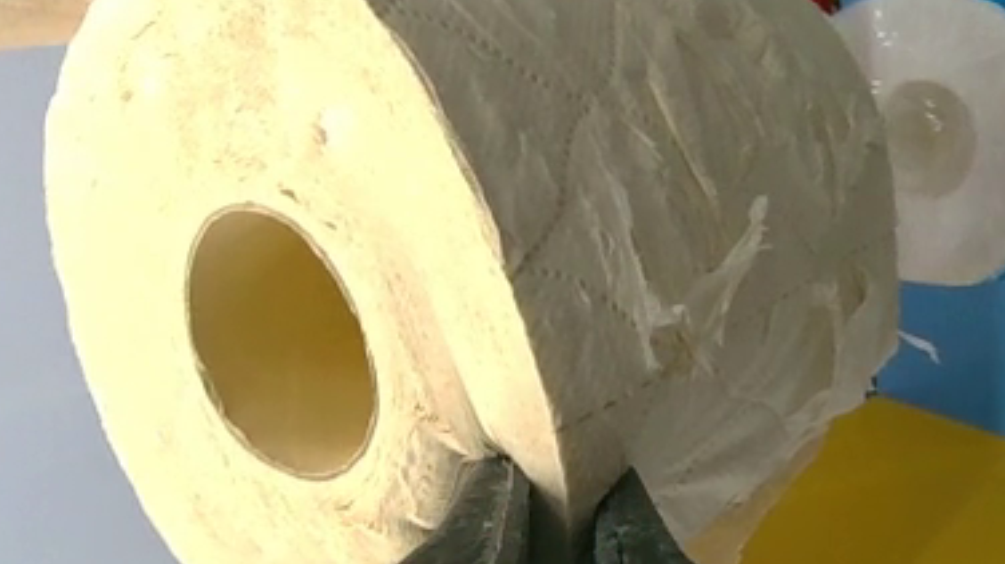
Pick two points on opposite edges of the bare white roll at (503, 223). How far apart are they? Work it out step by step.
True span ≈ 14.2 cm
Endpoints: (73, 331), (880, 130)
Apparent span = √((880 − 73)² + (331 − 130)²) = 832 px
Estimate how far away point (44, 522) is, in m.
0.611
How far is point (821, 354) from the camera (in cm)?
17.0
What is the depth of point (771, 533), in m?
0.458
